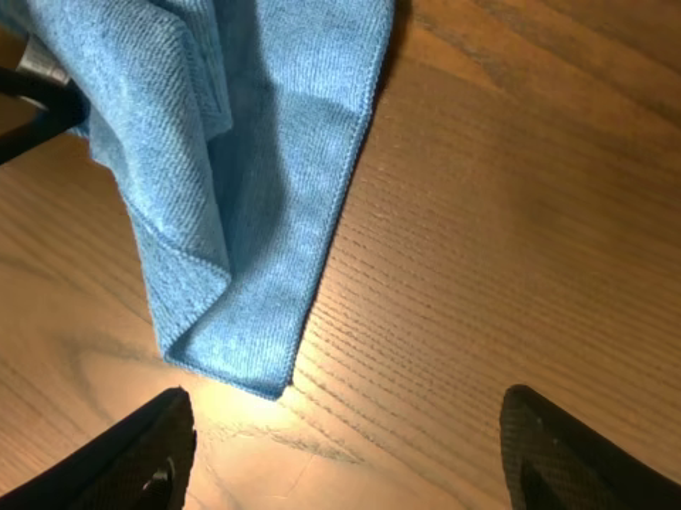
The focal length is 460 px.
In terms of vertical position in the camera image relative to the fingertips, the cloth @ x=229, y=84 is further up.
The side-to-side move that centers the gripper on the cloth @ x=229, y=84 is 5 cm to the left.
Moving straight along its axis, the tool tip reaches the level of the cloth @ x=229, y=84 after 16 cm.
